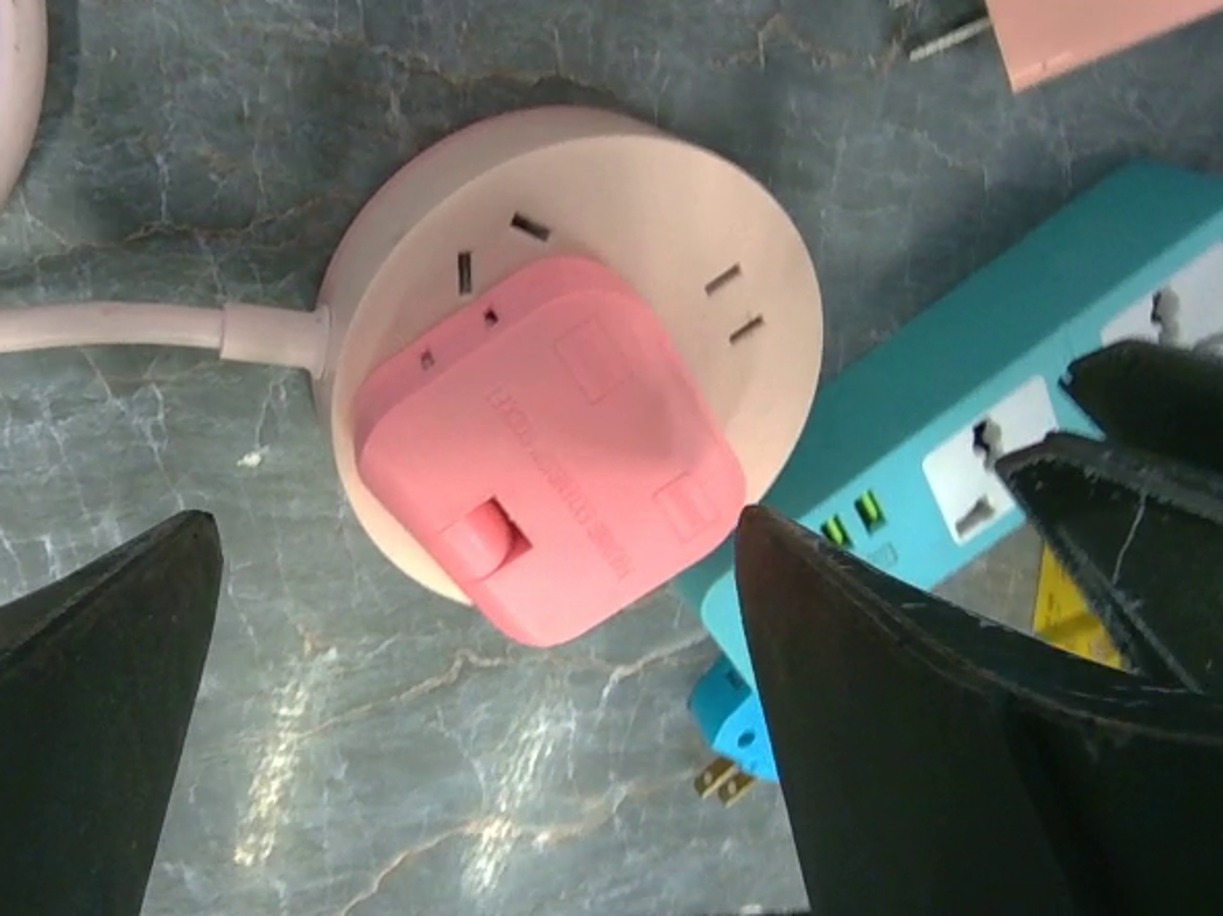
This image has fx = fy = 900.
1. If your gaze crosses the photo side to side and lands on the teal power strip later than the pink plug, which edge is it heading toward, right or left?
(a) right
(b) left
a
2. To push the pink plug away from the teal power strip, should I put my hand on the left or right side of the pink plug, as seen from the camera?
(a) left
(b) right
b
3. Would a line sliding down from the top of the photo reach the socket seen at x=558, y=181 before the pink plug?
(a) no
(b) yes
b
